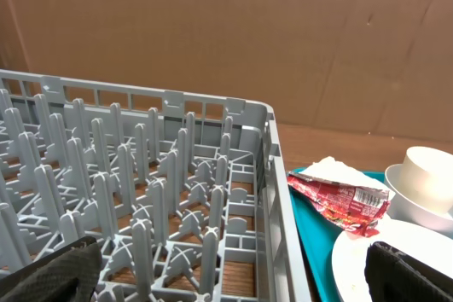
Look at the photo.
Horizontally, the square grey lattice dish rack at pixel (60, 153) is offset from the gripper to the left.
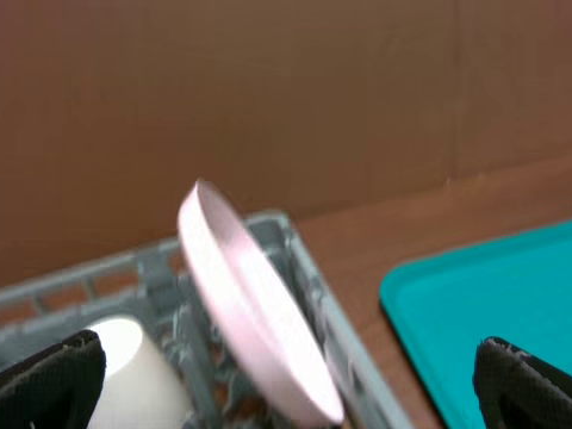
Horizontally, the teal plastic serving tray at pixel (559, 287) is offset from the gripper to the right.
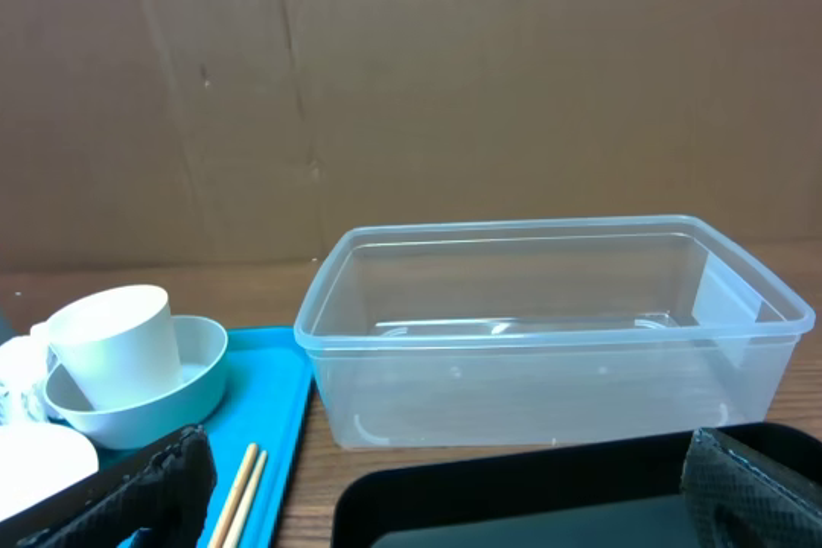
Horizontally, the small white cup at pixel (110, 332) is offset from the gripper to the left.
